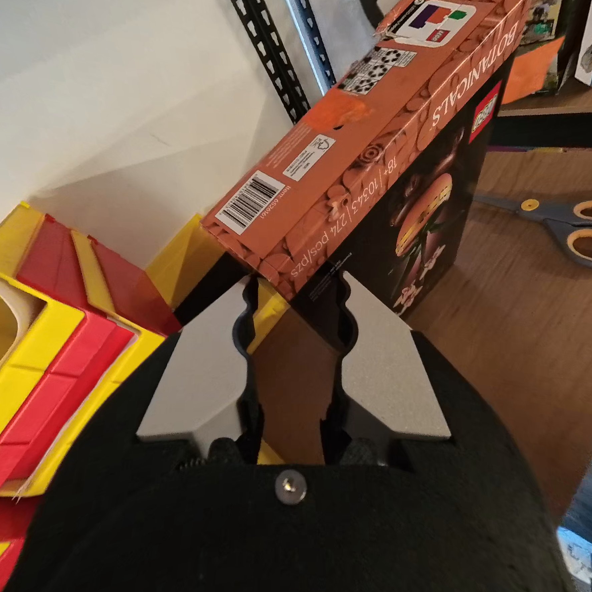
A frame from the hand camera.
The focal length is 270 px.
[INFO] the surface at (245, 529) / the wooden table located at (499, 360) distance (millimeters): 314
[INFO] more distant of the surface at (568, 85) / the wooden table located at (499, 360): surface at (568, 85)
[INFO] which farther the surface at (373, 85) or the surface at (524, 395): surface at (524, 395)
